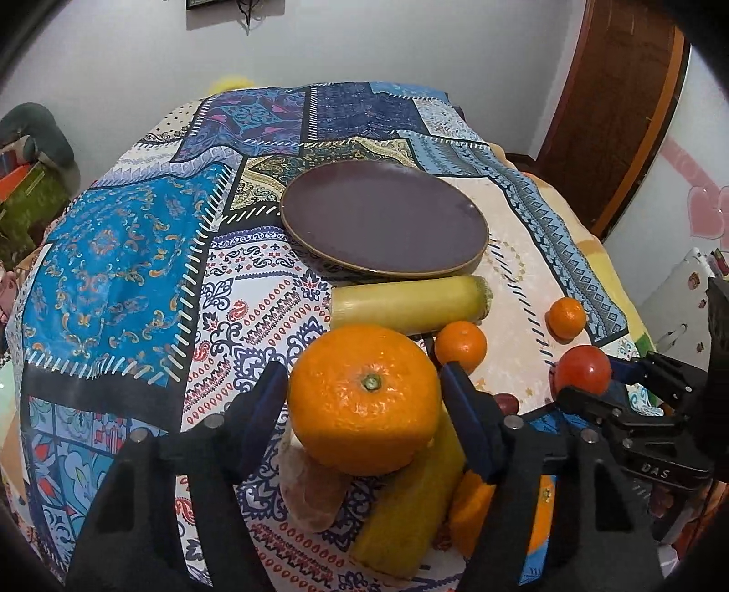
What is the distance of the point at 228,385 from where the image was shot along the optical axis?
0.15 meters

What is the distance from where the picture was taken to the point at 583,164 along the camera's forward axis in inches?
53.46

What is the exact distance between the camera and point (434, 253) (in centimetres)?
23.0

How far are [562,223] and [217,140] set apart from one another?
48.2 cm

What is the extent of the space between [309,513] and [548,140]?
2421mm

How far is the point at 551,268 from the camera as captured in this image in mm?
255

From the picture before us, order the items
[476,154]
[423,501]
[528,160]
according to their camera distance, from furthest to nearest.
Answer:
[528,160] > [476,154] > [423,501]

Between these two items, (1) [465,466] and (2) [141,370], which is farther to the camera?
(2) [141,370]

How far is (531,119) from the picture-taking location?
1527 mm

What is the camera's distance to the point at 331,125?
403 millimetres

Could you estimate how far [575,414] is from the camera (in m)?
0.13

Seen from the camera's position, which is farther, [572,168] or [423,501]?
[572,168]

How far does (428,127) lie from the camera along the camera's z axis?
1.431ft

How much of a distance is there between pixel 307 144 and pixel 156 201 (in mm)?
232

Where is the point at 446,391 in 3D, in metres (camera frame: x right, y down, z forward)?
(0.032, 0.038, 0.101)

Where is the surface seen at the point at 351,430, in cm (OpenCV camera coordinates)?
(-0.5, 4.8, 9.0)

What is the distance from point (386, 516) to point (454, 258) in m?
0.19

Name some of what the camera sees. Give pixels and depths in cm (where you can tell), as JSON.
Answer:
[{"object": "plum-coloured plate", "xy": [382, 218], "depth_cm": 26.0}, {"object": "brown door", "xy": [614, 114]}, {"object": "small orange", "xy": [460, 345], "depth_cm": 16.2}]
